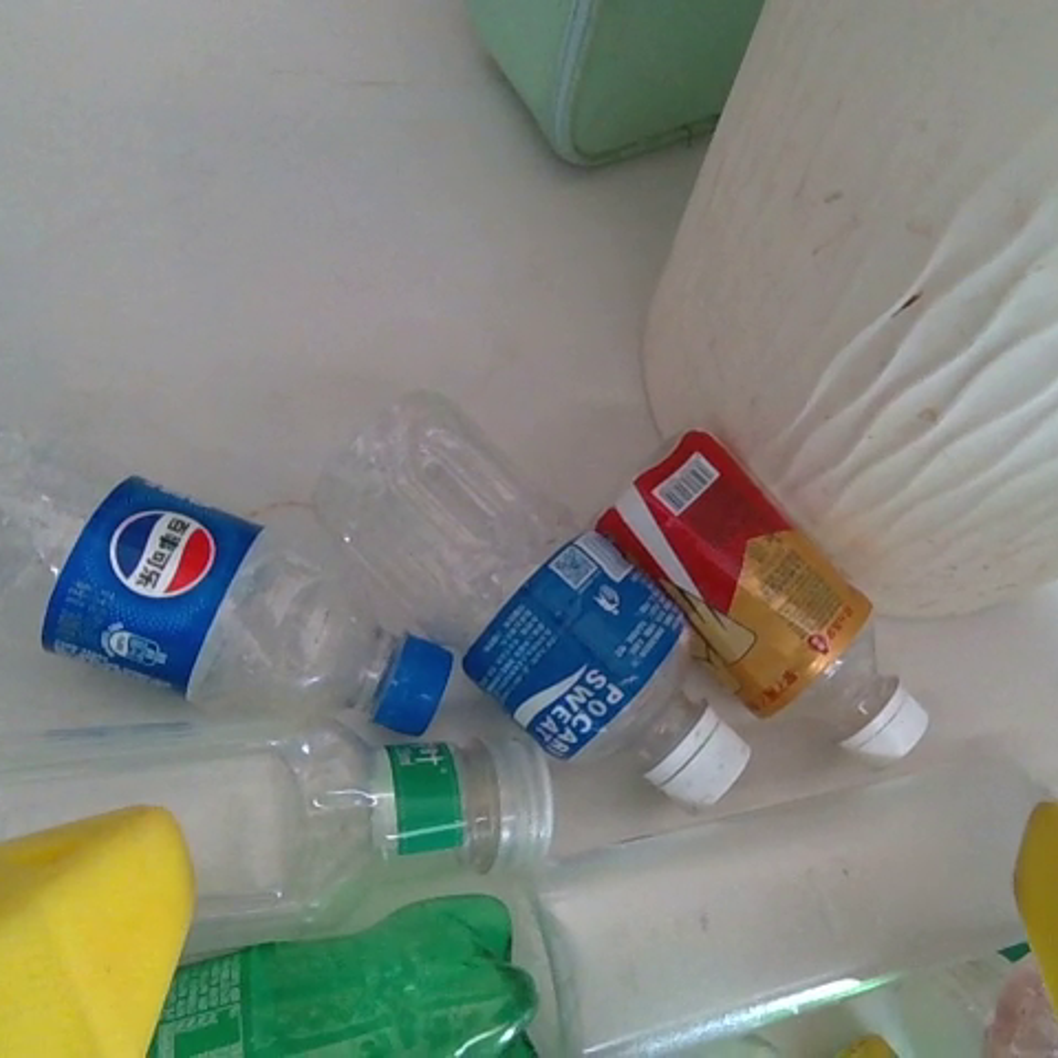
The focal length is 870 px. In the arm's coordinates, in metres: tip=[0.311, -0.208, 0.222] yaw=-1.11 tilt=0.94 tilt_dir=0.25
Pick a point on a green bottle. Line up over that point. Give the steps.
Green bottle: at (422, 981)
Spot straight below the gripper: (435, 916)
Offset right in the picture: about -0.004 m
Offset up in the picture: about -0.016 m
Picture right, in the arm's axes = (cos(yaw), sin(yaw)) = (cos(-1.11), sin(-1.11)) = (0.445, -0.896)
Picture up, in the arm's axes = (-sin(yaw), cos(yaw)) = (0.896, 0.445)
Move = offset right * picture right + offset up * picture up = -0.004 * (0.445, -0.896) + (-0.016) * (0.896, 0.445) = (-0.016, -0.004) m
New position = tip + move = (0.311, -0.208) + (-0.016, -0.004) = (0.295, -0.212) m
Length of the move = sqrt((-0.016)^2 + (-0.004)^2) = 0.016 m
Lined up before moving (within 0.02 m)? 0.016 < 0.02, so yes
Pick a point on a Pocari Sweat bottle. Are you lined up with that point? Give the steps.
Pocari Sweat bottle: at (558, 627)
Spot straight below the gripper: (435, 916)
Offset right in the picture: about 0.028 m
Offset up in the picture: about 0.077 m
Picture right, in the arm's axes = (cos(yaw), sin(yaw)) = (cos(-1.11), sin(-1.11)) = (0.445, -0.896)
Picture up, in the arm's axes = (-sin(yaw), cos(yaw)) = (0.896, 0.445)
Move = offset right * picture right + offset up * picture up = 0.028 * (0.445, -0.896) + 0.077 * (0.896, 0.445) = (0.081, 0.009) m
New position = tip + move = (0.311, -0.208) + (0.081, 0.009) = (0.392, -0.199) m
Length of the move = sqrt(0.081^2 + 0.009^2) = 0.081 m
Lined up (within 0.02 m)? 0.081 >= 0.02, so no
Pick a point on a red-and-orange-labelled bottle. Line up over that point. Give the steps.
Red-and-orange-labelled bottle: at (785, 629)
Spot straight below the gripper: (435, 916)
Offset right in the picture: about 0.107 m
Offset up in the picture: about 0.087 m
Picture right, in the arm's axes = (cos(yaw), sin(yaw)) = (cos(-1.11), sin(-1.11)) = (0.445, -0.896)
Picture up, in the arm's axes = (-sin(yaw), cos(yaw)) = (0.896, 0.445)
Move = offset right * picture right + offset up * picture up = 0.107 * (0.445, -0.896) + 0.087 * (0.896, 0.445) = (0.126, -0.057) m
New position = tip + move = (0.311, -0.208) + (0.126, -0.057) = (0.437, -0.265) m
Length of the move = sqrt(0.126^2 + (-0.057)^2) = 0.138 m
Lined up before moving (within 0.02 m)? 0.138 >= 0.02, so no
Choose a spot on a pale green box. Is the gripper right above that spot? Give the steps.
Pale green box: at (622, 78)
Spot straight below the gripper: (435, 916)
Offset right in the picture: about 0.052 m
Offset up in the picture: about 0.326 m
Picture right, in the arm's axes = (cos(yaw), sin(yaw)) = (cos(-1.11), sin(-1.11)) = (0.445, -0.896)
Picture up, in the arm's axes = (-sin(yaw), cos(yaw)) = (0.896, 0.445)
Move = offset right * picture right + offset up * picture up = 0.052 * (0.445, -0.896) + 0.326 * (0.896, 0.445) = (0.315, 0.098) m
New position = tip + move = (0.311, -0.208) + (0.315, 0.098) = (0.626, -0.110) m
Length of the move = sqrt(0.315^2 + 0.098^2) = 0.330 m
Lined up (within 0.02 m)? 0.330 >= 0.02, so no
